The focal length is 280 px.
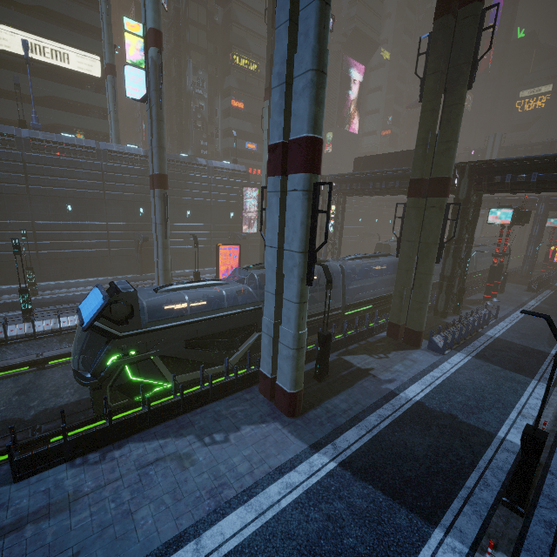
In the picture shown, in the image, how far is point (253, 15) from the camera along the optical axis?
1762 inches

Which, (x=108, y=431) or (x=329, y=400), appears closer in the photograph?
(x=108, y=431)

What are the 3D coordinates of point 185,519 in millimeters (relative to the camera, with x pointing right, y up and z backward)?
(-2410, -6258, -7242)

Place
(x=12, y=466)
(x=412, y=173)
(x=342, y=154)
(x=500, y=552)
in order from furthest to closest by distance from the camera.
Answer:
1. (x=342, y=154)
2. (x=412, y=173)
3. (x=12, y=466)
4. (x=500, y=552)

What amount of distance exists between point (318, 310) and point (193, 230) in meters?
24.6

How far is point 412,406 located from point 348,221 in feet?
154

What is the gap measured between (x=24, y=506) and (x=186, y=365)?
19.9ft

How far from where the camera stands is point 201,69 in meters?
42.6

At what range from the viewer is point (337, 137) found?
6350 centimetres

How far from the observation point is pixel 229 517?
734cm

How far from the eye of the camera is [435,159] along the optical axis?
50.5 ft

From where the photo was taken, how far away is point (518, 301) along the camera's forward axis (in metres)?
29.5

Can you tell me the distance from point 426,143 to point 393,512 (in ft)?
55.7

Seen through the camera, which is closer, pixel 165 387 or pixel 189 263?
pixel 165 387

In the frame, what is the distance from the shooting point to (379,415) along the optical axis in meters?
11.4

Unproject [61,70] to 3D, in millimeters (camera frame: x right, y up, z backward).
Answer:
(-26168, 25015, -33562)

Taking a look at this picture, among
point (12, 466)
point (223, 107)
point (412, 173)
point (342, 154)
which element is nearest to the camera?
point (12, 466)

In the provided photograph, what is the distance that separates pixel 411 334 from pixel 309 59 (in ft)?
50.9

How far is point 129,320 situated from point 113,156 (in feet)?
87.6

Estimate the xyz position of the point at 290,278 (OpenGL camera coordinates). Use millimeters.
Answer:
(421, 16, -9984)

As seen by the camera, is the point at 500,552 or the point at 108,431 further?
the point at 108,431

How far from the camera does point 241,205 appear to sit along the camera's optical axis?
39.3 metres

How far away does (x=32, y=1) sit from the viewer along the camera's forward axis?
101 ft
